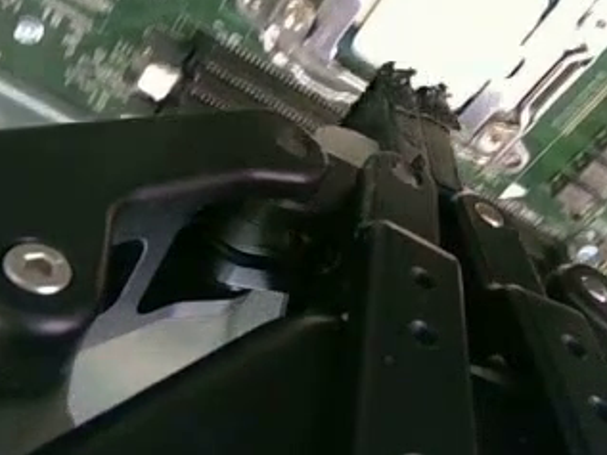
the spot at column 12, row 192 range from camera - 79 millimetres
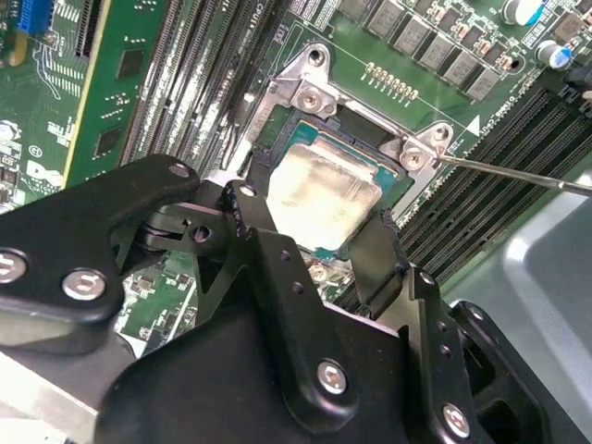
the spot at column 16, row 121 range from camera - 142 millimetres
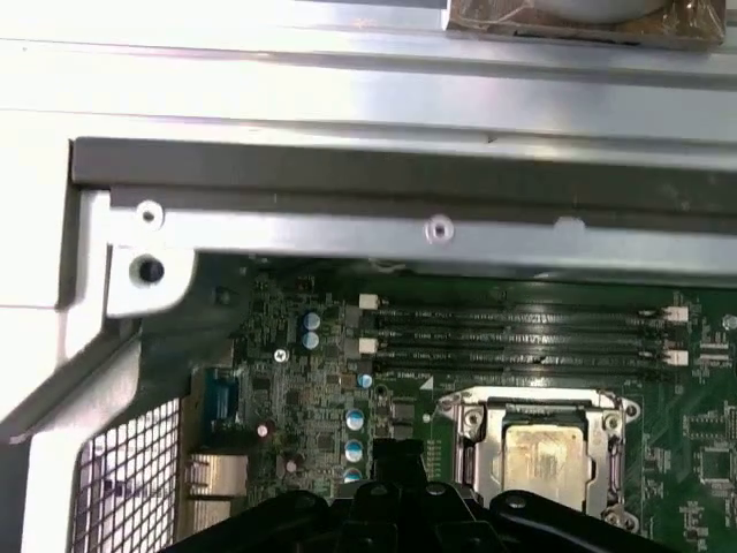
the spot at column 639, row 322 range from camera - 227 millimetres
